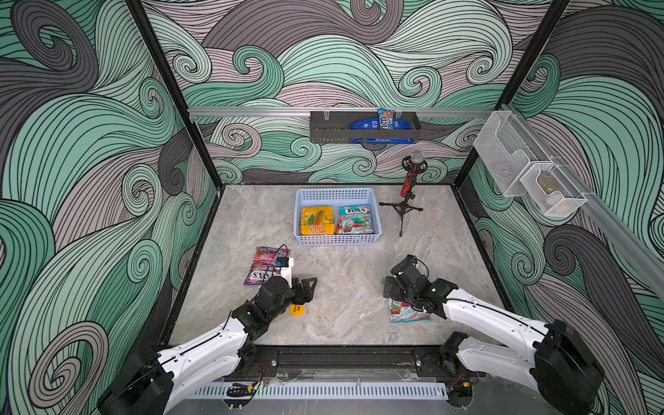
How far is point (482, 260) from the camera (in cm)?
97.9
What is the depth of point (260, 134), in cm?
106.7
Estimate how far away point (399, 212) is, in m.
1.103
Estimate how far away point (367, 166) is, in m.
1.207
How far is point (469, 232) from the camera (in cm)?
106.0
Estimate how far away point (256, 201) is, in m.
1.180
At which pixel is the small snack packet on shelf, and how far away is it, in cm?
(386, 115), 92.9 cm
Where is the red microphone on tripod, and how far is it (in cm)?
(416, 162), 96.1 cm
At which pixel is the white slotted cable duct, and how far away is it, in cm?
(434, 391), 70.7 cm
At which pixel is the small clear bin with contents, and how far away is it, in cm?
(552, 193), 65.2 cm
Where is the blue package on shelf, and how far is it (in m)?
(363, 123), 0.950 m
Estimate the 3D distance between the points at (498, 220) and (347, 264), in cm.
62.5
